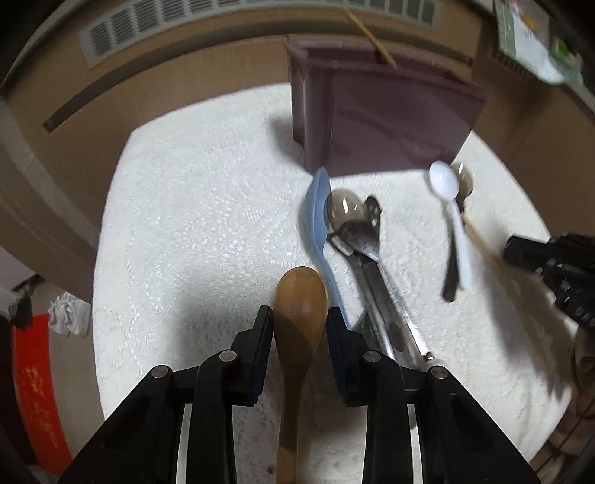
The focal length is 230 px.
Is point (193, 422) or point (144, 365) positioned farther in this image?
point (144, 365)

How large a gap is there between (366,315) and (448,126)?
18.3 cm

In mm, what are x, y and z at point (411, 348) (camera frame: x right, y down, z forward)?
(73, 63, 126)

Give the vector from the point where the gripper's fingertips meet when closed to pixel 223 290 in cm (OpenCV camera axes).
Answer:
(-5.0, -0.8, 1.6)

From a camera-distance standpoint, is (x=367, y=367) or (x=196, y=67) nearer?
(x=367, y=367)

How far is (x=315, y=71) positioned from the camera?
109 mm

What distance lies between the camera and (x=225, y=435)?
0.04 metres

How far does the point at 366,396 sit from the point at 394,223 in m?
0.14

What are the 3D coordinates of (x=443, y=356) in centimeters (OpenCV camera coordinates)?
(10.1, 7.3, 12.3)

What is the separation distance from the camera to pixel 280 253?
0.525 feet

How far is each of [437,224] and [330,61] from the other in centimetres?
15.6

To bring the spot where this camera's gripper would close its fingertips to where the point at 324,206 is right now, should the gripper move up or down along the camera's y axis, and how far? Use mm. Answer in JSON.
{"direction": "up", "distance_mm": 67}

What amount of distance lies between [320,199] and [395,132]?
0.288 ft

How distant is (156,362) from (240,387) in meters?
0.10

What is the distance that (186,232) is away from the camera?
6.63 inches

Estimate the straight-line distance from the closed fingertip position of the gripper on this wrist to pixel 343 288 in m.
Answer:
0.04

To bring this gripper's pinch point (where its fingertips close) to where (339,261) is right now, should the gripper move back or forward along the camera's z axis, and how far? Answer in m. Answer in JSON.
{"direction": "forward", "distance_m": 0.027}

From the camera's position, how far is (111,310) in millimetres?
134

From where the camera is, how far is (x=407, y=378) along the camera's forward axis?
0.222 ft

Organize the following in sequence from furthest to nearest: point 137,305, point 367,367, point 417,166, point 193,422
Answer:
point 417,166, point 137,305, point 367,367, point 193,422

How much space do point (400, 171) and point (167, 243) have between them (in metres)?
0.22

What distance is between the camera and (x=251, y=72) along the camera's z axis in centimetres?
26.7

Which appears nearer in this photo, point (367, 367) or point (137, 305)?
point (367, 367)

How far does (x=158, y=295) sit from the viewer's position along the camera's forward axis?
143mm

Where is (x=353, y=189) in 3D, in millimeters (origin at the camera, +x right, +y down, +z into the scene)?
(48, -54, 190)

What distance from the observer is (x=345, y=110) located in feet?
0.44

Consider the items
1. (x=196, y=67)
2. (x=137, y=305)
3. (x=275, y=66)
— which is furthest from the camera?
(x=275, y=66)
